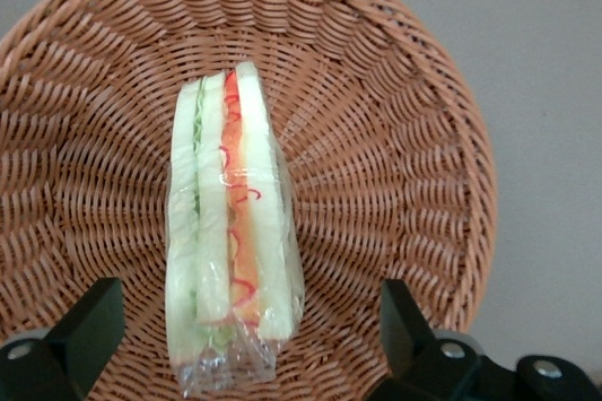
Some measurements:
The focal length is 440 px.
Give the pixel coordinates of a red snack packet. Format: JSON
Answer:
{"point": null}
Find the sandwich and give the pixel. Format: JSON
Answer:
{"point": [230, 230]}
